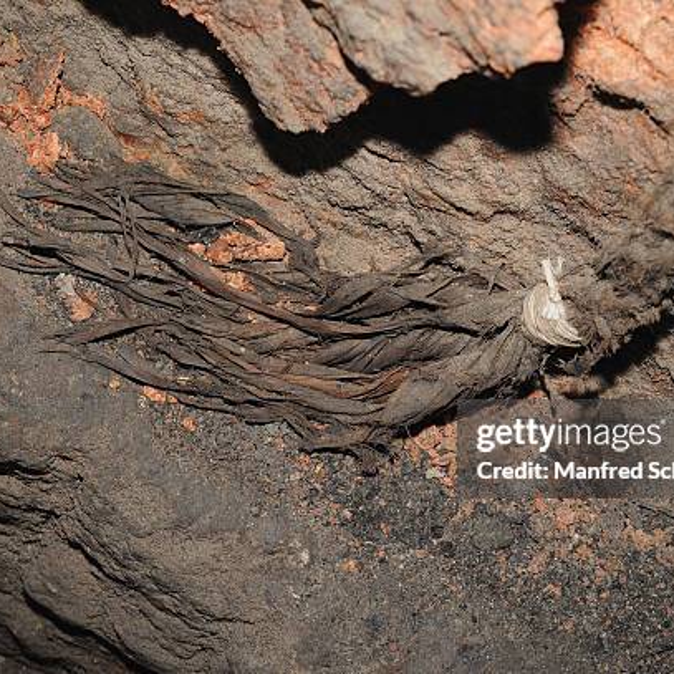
What size is the white object on rope along its longest edge (millimeters)? A rough figure will do. Answer in JSON.
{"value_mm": 43}
